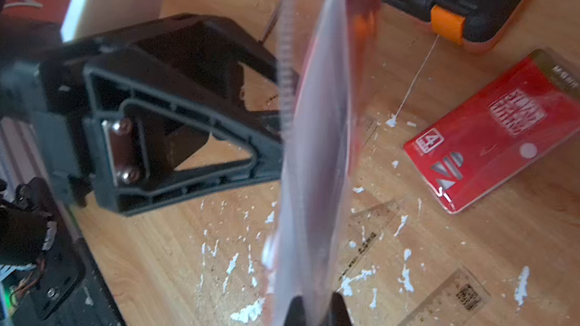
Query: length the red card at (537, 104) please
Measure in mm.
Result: Approximately 164 millimetres.
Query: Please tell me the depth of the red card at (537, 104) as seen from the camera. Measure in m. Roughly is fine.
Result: The camera is 0.32 metres from the red card at (537, 104).
